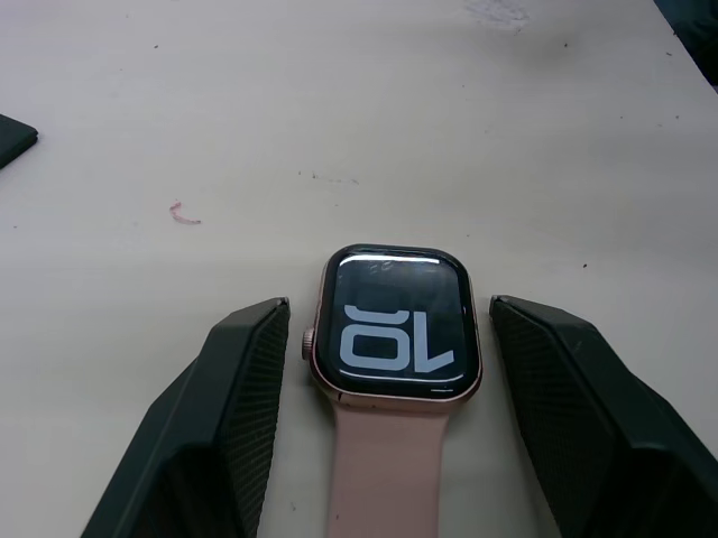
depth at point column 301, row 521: 0.08 meters
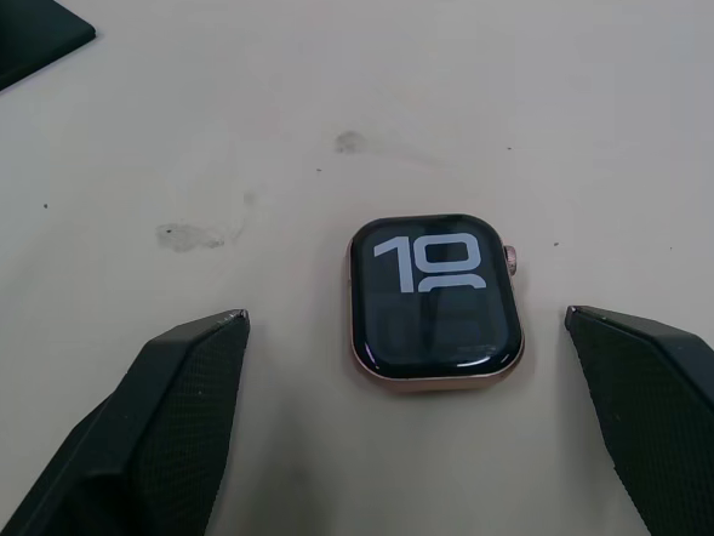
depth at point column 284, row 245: 0.11 meters
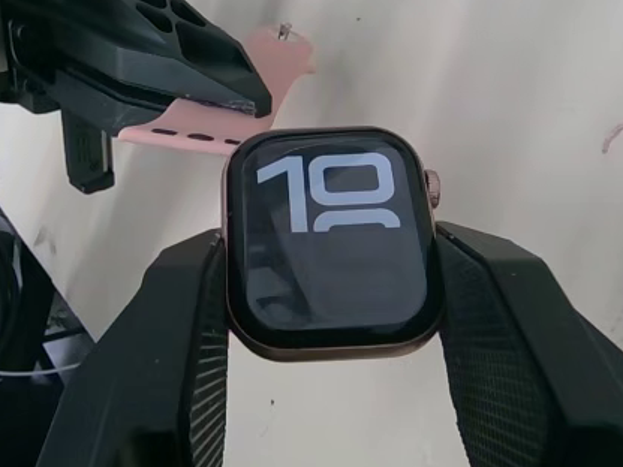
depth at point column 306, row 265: 0.09 meters
